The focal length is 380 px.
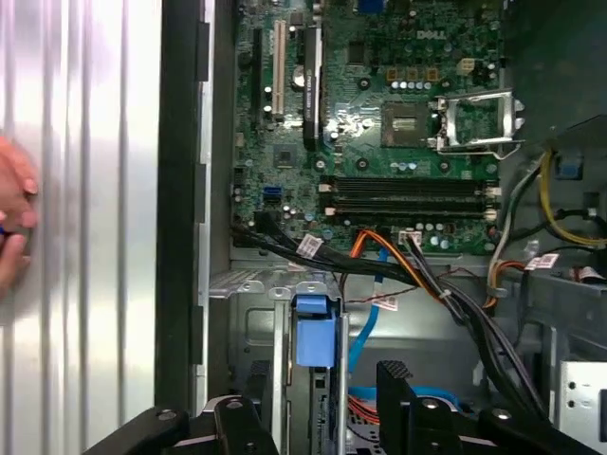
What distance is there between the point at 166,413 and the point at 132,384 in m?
0.323

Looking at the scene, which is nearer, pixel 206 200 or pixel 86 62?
pixel 206 200

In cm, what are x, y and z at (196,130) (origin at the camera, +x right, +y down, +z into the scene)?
(-5.6, -5.4, 20.0)

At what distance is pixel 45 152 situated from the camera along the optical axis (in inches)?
14.96

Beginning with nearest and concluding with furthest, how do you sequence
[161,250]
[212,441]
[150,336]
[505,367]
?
[212,441] → [161,250] → [505,367] → [150,336]

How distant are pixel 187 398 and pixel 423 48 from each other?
34.3cm

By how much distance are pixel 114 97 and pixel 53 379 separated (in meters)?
0.294

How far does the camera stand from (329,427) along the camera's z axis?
217 mm

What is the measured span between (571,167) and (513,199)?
0.069 metres

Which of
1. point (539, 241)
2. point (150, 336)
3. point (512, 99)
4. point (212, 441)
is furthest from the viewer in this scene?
point (150, 336)

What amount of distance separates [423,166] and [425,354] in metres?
0.181

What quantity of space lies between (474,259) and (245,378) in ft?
0.810

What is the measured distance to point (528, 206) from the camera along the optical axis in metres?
0.350

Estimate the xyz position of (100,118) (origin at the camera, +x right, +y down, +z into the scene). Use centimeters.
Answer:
(-20.4, -11.5, 37.8)

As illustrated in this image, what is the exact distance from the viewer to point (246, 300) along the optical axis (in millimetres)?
366

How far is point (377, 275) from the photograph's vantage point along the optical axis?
0.299m

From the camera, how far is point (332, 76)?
34.9 cm

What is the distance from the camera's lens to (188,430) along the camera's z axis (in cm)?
10.0

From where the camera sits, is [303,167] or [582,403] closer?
[582,403]

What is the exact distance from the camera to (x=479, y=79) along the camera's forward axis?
34.2 cm

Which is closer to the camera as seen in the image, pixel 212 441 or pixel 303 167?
pixel 212 441

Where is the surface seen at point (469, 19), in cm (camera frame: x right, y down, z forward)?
(15.5, -19.6, 34.3)

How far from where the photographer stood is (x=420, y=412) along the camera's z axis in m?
0.111
